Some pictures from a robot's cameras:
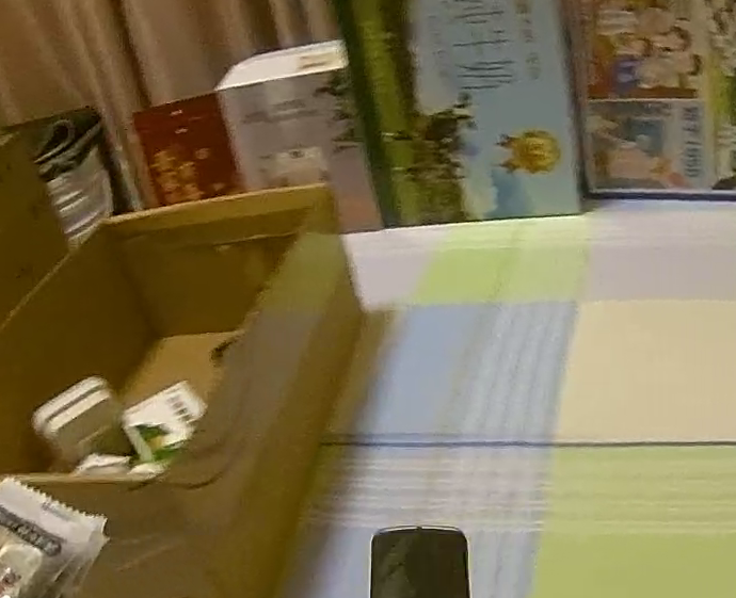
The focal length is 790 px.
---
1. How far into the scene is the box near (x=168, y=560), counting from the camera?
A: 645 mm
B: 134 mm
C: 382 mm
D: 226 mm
C
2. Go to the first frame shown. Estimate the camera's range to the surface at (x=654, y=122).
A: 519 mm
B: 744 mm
B
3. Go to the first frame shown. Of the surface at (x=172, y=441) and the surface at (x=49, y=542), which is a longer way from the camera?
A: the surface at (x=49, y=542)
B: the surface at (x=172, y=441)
B
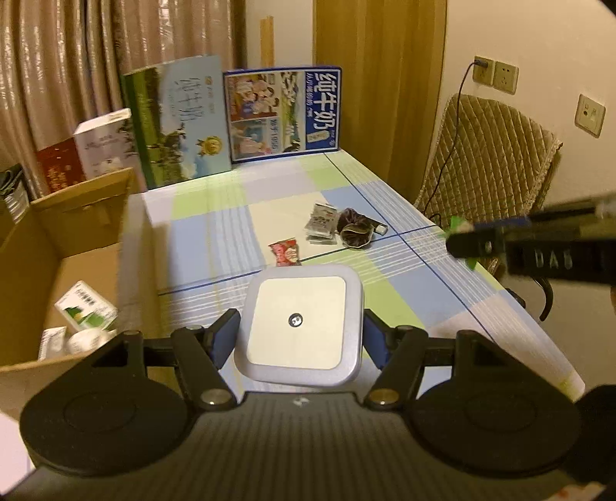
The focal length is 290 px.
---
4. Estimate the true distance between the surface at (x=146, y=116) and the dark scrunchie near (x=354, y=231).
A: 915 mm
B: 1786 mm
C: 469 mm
C
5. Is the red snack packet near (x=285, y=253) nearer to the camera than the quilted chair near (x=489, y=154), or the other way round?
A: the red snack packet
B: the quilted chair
A
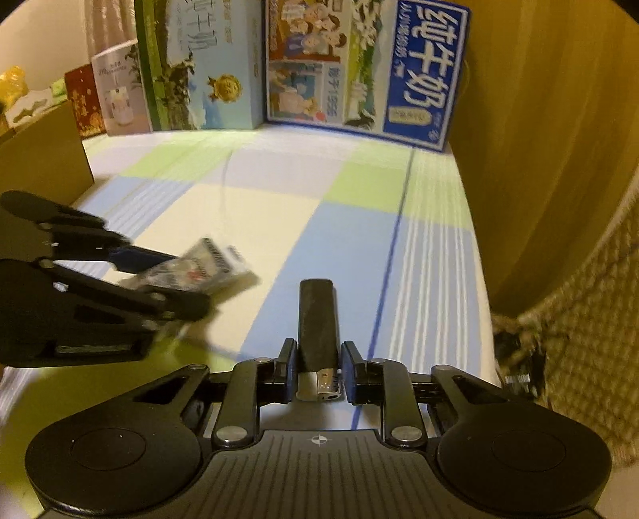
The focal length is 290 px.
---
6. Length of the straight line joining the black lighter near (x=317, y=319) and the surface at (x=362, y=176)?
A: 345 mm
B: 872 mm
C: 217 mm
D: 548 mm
C
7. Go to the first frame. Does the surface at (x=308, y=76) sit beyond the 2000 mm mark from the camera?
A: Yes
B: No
B
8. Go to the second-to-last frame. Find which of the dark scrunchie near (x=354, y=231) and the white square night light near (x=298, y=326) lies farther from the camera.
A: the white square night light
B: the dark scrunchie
B
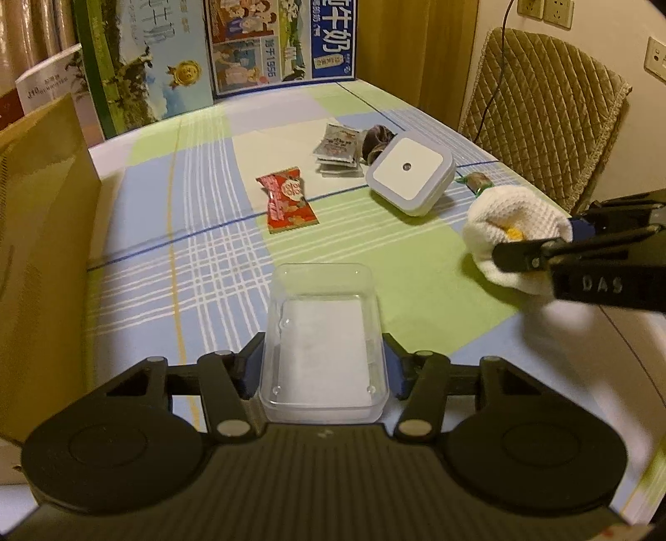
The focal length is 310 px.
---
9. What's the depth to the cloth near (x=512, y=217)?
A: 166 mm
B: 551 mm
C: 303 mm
A
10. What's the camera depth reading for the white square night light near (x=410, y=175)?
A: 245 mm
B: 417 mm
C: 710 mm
A
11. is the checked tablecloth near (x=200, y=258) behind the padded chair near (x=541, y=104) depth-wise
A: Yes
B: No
B
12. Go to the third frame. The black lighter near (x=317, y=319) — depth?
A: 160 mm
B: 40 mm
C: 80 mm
A
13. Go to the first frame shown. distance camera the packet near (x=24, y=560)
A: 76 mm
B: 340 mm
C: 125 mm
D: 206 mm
D
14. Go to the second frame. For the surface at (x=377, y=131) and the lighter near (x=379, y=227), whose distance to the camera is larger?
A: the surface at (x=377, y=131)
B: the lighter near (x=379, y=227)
A
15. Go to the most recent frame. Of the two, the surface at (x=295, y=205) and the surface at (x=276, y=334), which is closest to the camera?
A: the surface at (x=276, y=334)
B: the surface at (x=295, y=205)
A
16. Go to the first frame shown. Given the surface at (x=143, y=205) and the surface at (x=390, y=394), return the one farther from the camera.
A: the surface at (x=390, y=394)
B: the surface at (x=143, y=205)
B
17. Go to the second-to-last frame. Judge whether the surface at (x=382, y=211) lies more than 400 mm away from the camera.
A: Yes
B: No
B
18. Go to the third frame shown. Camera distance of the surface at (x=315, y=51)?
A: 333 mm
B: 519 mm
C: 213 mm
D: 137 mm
A
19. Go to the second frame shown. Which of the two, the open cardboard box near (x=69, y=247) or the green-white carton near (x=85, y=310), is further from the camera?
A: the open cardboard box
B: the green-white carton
A
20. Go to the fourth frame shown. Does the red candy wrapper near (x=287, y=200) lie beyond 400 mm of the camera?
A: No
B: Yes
A
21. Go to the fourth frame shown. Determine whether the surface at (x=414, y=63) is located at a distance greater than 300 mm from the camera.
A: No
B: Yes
B
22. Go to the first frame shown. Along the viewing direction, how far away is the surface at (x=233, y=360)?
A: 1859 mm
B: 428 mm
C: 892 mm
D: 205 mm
B
